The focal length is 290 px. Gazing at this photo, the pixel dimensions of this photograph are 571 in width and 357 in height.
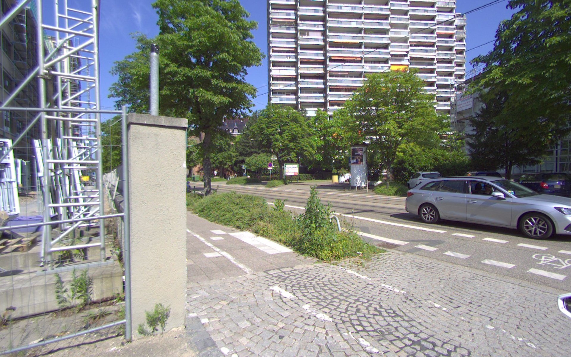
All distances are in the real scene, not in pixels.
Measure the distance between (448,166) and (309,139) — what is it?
1954 centimetres

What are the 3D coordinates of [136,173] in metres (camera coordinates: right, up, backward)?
(-1.32, 0.06, -2.56)

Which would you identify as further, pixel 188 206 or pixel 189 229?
pixel 188 206

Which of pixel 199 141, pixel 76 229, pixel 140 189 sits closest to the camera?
pixel 140 189

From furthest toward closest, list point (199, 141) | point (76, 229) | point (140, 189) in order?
1. point (199, 141)
2. point (76, 229)
3. point (140, 189)

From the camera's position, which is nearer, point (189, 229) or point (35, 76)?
point (35, 76)

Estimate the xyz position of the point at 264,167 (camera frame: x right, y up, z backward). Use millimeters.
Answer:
(-4761, 2534, -59379)

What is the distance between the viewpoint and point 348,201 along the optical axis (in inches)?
597

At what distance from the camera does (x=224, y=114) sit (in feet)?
46.3

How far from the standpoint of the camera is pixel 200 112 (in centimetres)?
1359

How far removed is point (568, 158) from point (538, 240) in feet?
91.2

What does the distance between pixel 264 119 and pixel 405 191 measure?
31225 millimetres

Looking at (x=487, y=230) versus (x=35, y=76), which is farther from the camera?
(x=487, y=230)

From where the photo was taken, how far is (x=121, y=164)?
8.35 feet

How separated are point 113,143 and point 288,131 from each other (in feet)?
117

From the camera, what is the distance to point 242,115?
46.2 feet

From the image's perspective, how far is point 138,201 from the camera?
101 inches

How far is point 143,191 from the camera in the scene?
260 cm

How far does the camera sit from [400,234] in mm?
7692

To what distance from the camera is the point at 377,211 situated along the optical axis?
37.7ft

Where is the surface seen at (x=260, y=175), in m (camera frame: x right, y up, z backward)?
(-5.16, 0.89, -55.77)

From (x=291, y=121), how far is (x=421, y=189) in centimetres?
3116

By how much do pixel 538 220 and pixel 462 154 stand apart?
23.5 m
